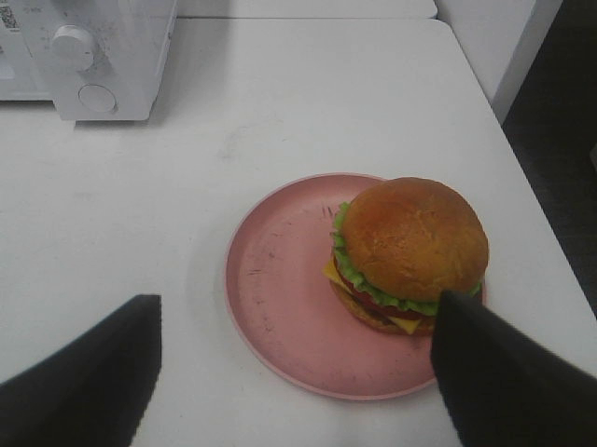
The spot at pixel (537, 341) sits 365 mm from the camera.
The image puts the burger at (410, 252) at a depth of 299 mm.
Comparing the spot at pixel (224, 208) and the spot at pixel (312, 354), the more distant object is the spot at pixel (224, 208).
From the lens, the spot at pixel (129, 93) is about 478 mm away.
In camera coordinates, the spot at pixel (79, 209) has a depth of 443 mm.
